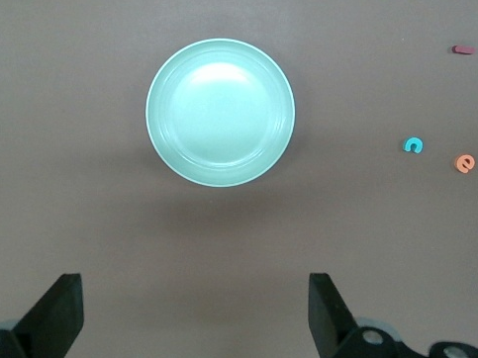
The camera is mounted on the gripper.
the mint-green plate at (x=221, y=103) observed depth = 20.7 inches
the mint-green plate left-right relation to gripper = right
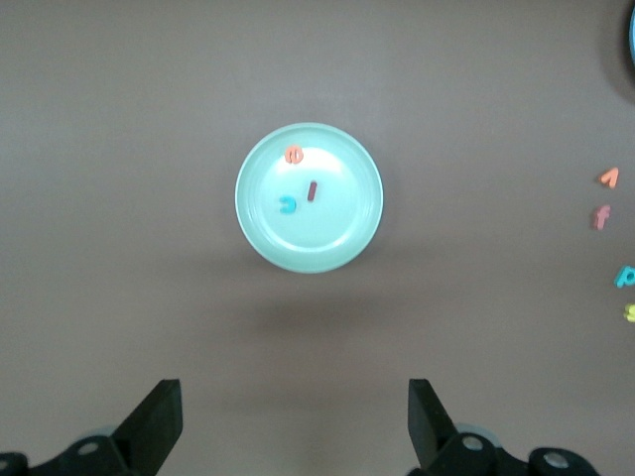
the mint-green plate at (x=305, y=235) observed depth = 21.2 inches
